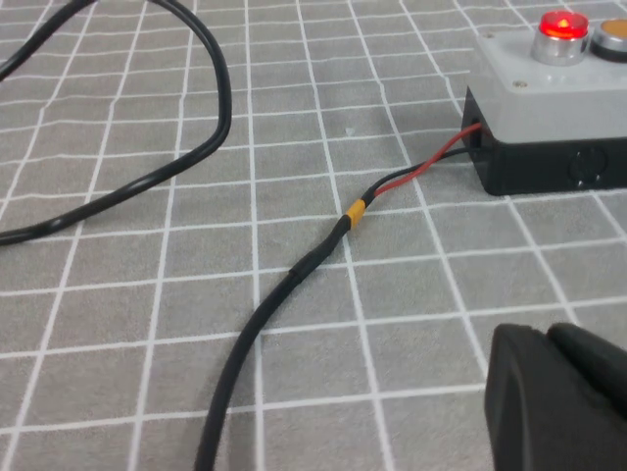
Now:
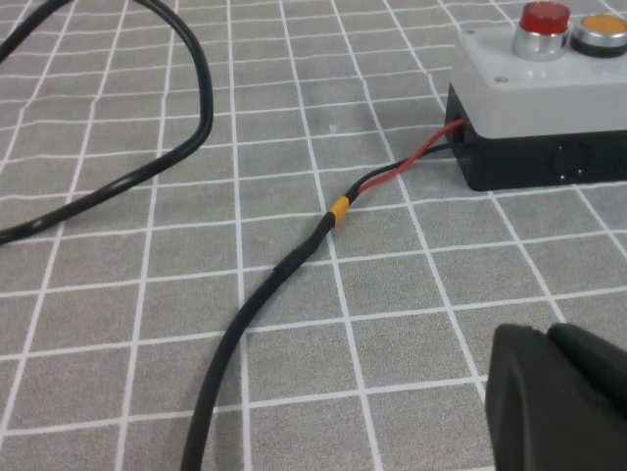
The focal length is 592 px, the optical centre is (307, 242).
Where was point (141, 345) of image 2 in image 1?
[157, 345]
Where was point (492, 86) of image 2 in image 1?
[511, 91]
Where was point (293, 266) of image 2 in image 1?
[308, 268]
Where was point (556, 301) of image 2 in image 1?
[573, 308]
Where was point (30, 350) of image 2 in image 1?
[48, 348]
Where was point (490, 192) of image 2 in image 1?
[507, 197]
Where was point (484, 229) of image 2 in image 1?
[500, 234]
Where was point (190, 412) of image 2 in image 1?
[204, 412]
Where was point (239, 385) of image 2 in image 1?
[253, 386]
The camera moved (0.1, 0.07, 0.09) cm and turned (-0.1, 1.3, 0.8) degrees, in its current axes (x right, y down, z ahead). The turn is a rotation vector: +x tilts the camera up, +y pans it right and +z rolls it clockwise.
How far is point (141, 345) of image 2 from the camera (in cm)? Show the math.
In image 1: (157, 345)
Lens distortion: small
Corrected for the turn = (157, 345) rotated by (0.1, -1.3, -0.8) degrees = (144, 347)
Parallax in x = 144 - 141 = 3 px, too small to triangulate
Estimated depth ~ 27.0 cm
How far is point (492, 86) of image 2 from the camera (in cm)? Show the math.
In image 1: (511, 91)
Lens distortion: small
Corrected for the turn = (511, 91) rotated by (0.1, -1.3, -0.8) degrees = (494, 88)
Parallax in x = 494 - 492 = 2 px, too small to triangulate
Estimated depth ~ 29.9 cm
